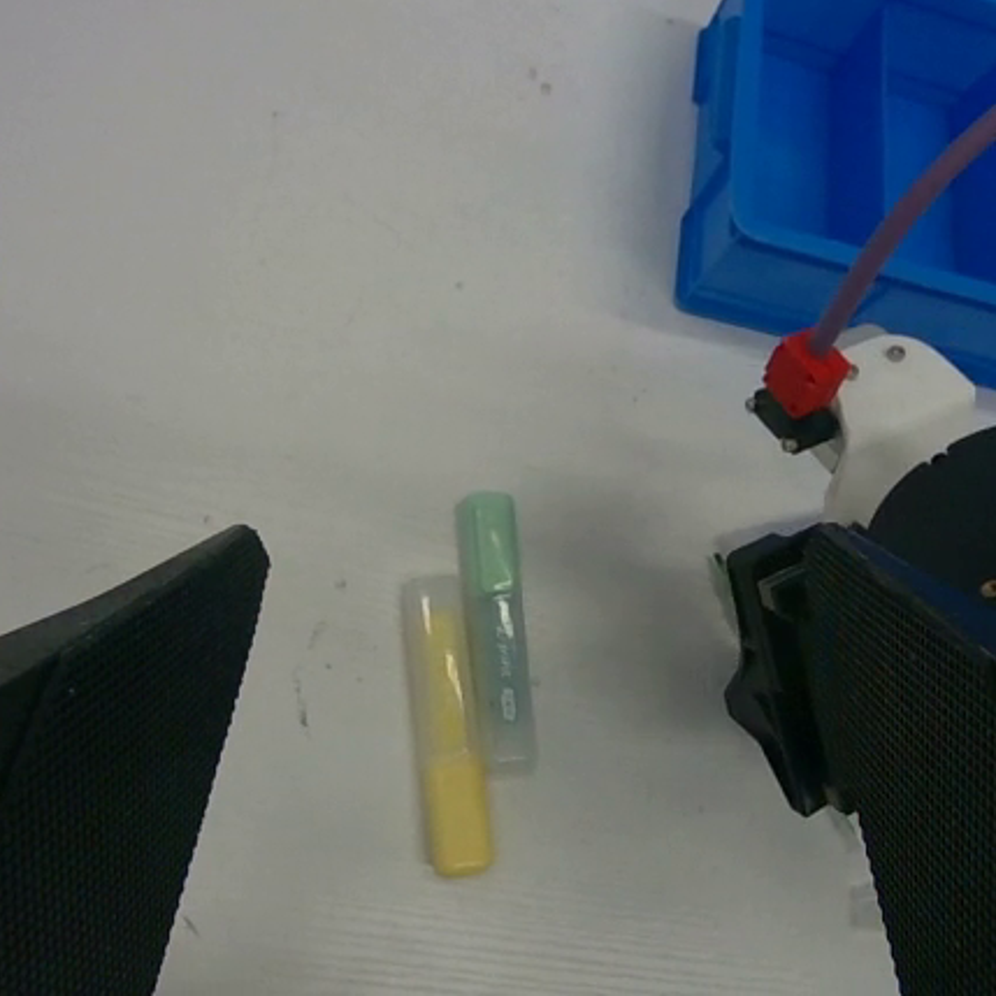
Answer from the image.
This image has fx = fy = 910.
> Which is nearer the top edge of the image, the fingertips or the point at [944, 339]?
The point at [944, 339].
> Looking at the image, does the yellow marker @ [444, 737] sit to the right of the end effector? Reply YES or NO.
NO.
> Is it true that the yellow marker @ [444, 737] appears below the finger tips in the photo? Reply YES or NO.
YES.
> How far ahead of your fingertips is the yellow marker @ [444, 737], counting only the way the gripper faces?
Approx. 7.4 cm.
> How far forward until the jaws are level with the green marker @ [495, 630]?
Approx. 11.5 cm.
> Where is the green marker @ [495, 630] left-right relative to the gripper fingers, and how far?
2.4 cm left.
